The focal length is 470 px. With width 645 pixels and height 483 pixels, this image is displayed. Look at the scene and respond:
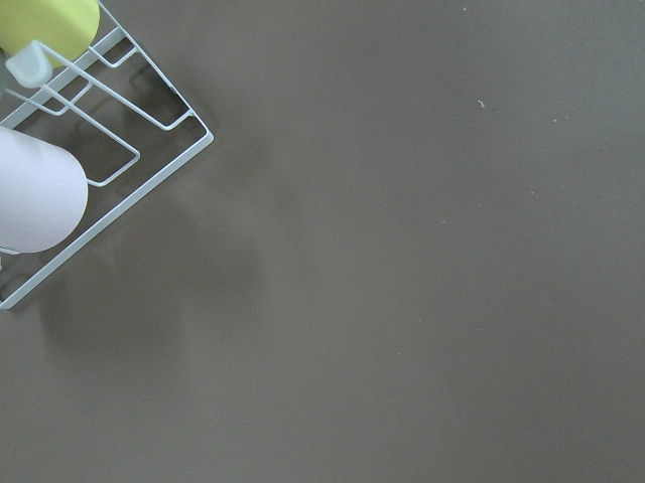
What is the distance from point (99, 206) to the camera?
416 mm

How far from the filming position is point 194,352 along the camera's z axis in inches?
15.55

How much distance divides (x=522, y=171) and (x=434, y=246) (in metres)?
0.095

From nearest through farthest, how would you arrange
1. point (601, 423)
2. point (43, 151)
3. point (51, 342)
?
point (43, 151) < point (601, 423) < point (51, 342)

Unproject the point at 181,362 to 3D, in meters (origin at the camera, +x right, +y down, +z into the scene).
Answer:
(-0.119, 0.100, 0.395)

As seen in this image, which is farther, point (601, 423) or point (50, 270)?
point (50, 270)

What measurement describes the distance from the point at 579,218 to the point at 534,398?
5.83 inches

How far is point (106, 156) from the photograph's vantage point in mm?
420

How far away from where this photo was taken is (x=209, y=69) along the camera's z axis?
423mm

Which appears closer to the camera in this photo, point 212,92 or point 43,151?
point 43,151

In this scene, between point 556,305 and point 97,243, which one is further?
point 97,243

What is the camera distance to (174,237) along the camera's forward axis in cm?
40.8

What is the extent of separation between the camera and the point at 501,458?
1.189 ft

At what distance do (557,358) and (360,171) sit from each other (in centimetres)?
21.7

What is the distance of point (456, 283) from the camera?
381 mm

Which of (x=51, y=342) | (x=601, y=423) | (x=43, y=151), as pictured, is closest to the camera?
(x=43, y=151)

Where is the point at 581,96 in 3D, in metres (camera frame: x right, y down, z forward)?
(0.215, -0.124, 0.389)

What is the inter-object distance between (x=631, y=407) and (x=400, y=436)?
0.178m

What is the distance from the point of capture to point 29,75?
250mm

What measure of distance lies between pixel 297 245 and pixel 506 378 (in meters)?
0.198

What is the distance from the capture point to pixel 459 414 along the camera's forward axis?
0.369 metres

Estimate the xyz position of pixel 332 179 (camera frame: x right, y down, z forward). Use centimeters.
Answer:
(0.8, -5.5, 40.1)

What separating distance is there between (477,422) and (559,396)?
2.62 inches
